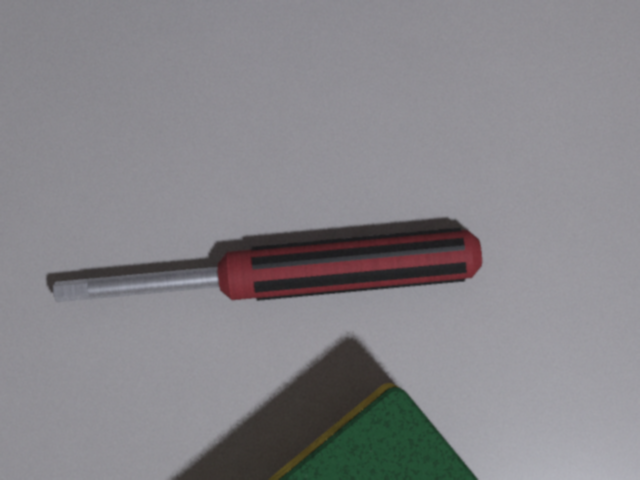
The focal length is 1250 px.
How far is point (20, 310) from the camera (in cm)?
36.4
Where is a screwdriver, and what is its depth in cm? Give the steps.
Location: (308, 268)
Edges: (53, 292), (481, 252)
Size in pixels = sqrt((481 - 53)**2 + (292 - 252)**2) = 430 px
Real size ~ 12.1 cm
Depth = focal length * real size / size in pixels = 1250 * 12.1 / 430 = 35.2 cm
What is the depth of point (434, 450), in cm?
32.3
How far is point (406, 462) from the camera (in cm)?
32.2
